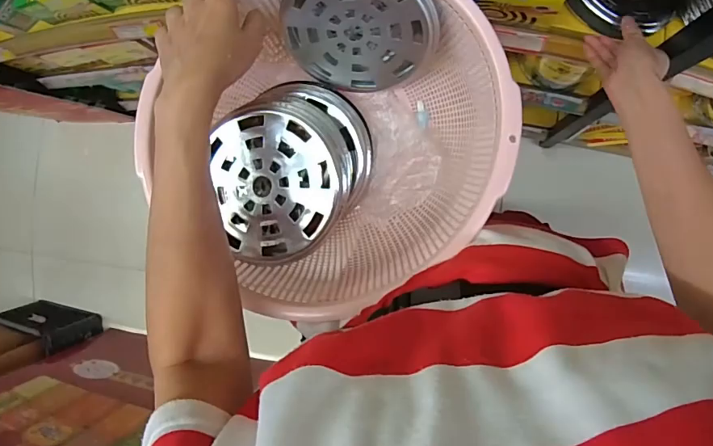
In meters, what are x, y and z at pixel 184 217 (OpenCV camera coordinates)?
(-0.115, -0.006, 0.317)

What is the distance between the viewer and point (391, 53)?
1.411ft

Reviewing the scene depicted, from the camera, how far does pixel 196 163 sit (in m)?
0.324

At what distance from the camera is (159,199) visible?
0.326m

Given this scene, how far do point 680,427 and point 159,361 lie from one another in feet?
1.014

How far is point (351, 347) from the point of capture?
27.3cm

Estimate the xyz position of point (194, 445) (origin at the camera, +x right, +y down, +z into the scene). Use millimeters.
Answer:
(-94, 115, 242)

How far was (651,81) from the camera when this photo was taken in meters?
0.368

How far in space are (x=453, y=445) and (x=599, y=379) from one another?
2.97 inches

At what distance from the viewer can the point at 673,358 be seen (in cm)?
19.7

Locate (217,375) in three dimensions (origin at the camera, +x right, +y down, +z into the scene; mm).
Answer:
(-96, 96, 311)

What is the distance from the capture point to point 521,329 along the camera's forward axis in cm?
25.3

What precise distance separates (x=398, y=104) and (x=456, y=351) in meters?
0.295

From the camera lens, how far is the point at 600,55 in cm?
46.4

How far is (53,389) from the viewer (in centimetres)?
103.8
